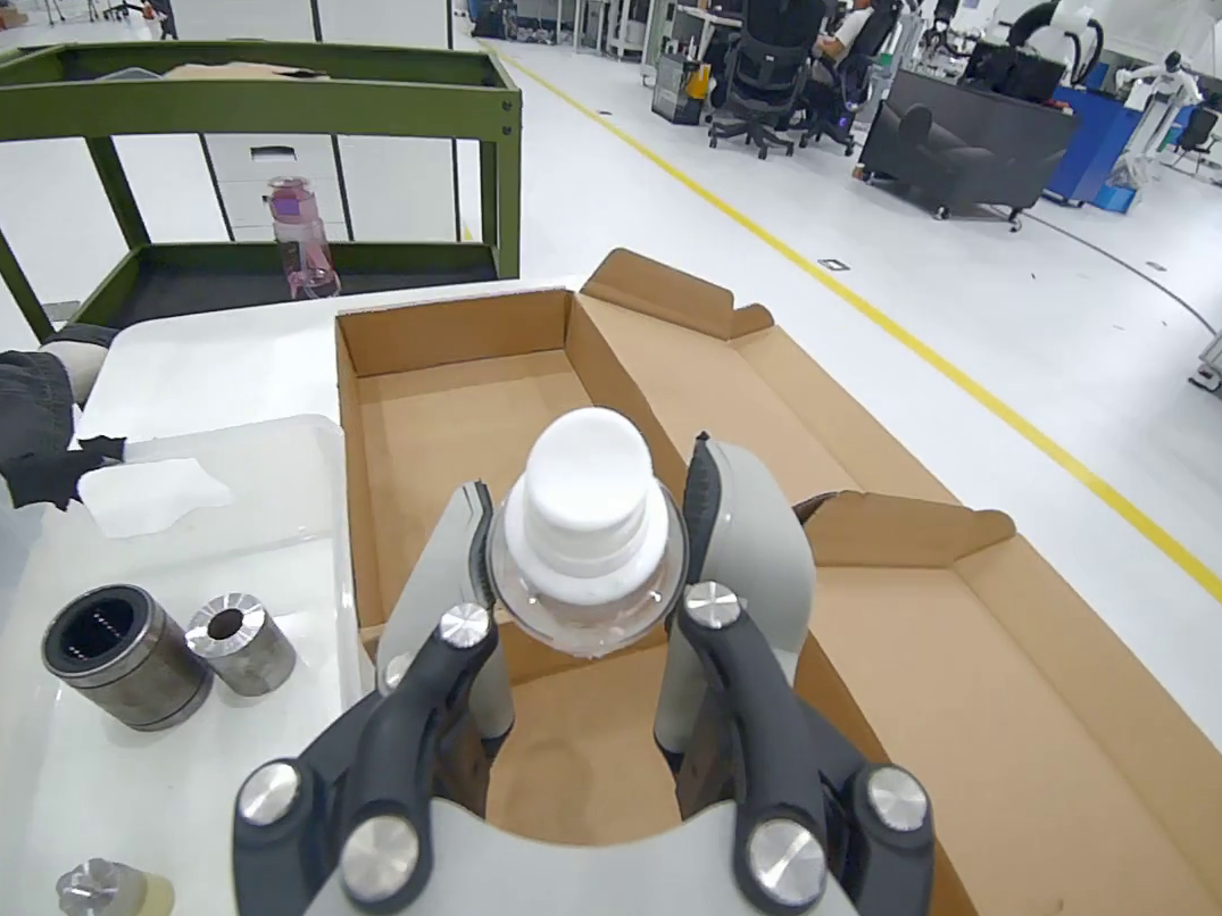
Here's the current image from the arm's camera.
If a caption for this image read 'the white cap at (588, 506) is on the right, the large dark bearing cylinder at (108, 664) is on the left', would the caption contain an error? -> no
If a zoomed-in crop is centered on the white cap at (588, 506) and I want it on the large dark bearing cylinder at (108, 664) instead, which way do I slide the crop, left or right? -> left
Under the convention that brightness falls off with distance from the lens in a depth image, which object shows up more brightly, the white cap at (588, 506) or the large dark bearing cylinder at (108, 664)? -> the white cap
